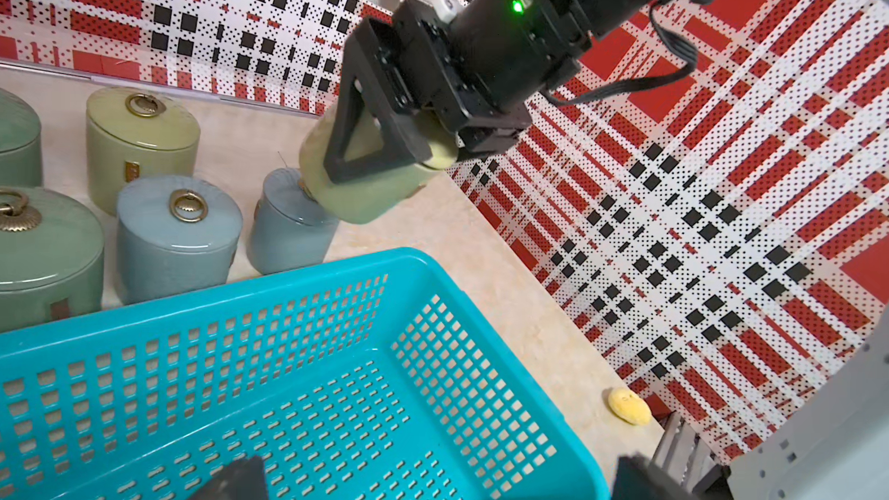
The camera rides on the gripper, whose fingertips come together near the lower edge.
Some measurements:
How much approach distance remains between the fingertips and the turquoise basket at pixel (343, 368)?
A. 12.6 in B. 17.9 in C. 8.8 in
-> C. 8.8 in
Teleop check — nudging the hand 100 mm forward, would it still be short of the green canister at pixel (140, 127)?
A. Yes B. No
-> A. Yes
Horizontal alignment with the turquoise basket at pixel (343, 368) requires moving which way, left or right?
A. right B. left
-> B. left
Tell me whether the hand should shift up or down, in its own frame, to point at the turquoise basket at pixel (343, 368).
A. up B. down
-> B. down
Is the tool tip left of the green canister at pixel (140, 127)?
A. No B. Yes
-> A. No
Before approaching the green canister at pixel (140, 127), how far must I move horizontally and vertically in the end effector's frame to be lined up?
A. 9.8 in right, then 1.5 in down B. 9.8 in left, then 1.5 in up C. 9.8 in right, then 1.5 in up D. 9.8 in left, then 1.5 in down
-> B. 9.8 in left, then 1.5 in up
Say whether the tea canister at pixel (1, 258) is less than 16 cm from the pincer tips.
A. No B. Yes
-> A. No
